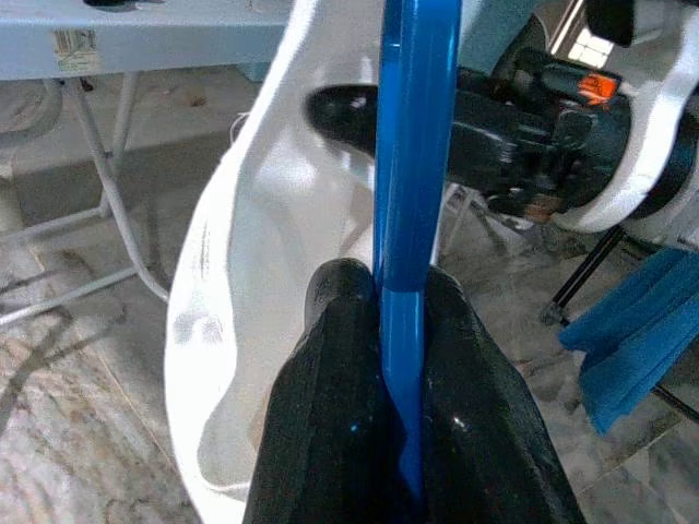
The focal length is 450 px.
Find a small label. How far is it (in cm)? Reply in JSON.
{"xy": [76, 54], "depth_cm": 38.2}
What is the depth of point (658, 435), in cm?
121.9
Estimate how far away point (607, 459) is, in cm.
111.3
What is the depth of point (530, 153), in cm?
14.7
